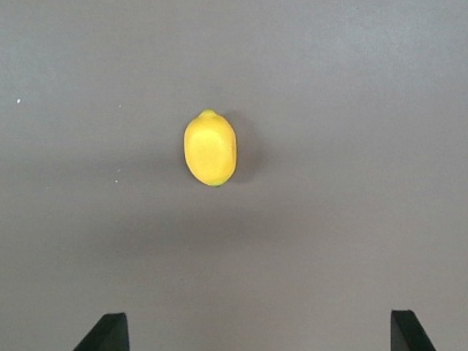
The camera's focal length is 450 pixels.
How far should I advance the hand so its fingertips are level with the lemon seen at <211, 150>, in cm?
Approx. 35.5 cm.
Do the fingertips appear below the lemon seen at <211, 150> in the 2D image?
Yes.
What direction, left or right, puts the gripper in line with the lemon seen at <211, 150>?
Left.
